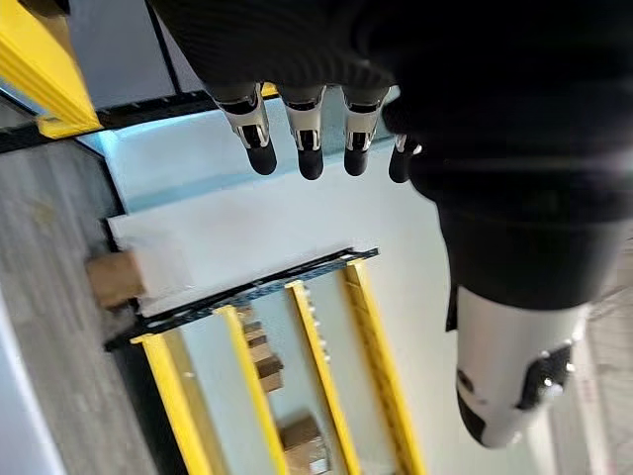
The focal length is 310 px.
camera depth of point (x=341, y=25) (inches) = 2.5
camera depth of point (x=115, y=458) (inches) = 37.4
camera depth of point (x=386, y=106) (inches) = 2.9
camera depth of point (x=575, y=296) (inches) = 2.8
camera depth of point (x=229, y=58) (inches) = 3.3
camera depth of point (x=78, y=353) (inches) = 37.3
